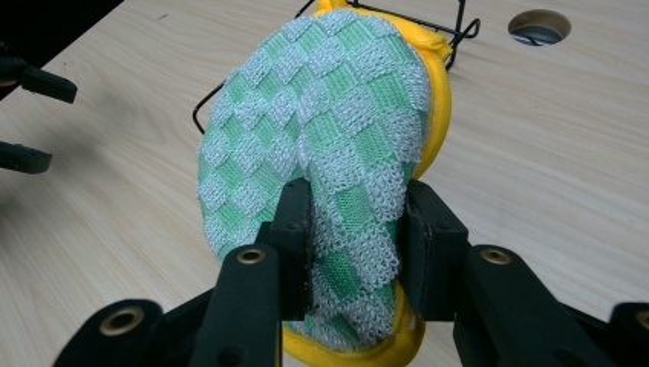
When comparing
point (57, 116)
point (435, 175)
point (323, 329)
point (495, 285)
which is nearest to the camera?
point (495, 285)

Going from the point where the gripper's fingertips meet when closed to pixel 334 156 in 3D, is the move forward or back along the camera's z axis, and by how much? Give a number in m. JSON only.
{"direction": "back", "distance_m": 0.025}

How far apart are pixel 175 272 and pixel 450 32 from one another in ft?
1.007

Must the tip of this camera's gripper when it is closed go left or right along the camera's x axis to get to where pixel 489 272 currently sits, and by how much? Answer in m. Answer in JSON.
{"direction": "right", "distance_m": 0.023}

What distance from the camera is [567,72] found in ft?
0.888

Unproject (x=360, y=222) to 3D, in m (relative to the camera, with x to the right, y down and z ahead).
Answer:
(0.009, 0.010, 0.082)

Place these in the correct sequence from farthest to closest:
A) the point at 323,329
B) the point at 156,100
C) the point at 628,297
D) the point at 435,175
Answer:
the point at 156,100
the point at 435,175
the point at 628,297
the point at 323,329

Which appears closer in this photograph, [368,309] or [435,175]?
[368,309]

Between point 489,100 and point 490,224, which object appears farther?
point 489,100

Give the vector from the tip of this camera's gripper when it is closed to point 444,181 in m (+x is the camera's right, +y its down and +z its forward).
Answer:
(0.082, -0.008, 0.137)

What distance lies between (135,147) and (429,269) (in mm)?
355

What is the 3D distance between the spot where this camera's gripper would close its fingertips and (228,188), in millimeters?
49

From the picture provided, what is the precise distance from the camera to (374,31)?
9.1cm

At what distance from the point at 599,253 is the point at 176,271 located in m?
0.295

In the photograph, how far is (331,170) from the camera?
0.284ft

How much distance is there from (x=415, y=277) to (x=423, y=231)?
12 mm

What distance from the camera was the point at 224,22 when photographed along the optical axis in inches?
16.57

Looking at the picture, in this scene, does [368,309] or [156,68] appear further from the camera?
[156,68]

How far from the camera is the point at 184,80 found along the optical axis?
0.382 m

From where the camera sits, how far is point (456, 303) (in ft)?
0.244

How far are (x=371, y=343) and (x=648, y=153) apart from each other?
0.853ft

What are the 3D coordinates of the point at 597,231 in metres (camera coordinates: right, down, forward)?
(0.173, 0.031, 0.209)

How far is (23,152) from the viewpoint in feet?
0.876

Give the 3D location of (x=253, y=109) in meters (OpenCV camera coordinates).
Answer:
(-0.026, -0.027, 0.121)

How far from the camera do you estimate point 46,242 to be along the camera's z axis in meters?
0.311

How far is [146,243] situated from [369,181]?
26.6cm

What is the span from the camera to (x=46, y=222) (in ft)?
1.062
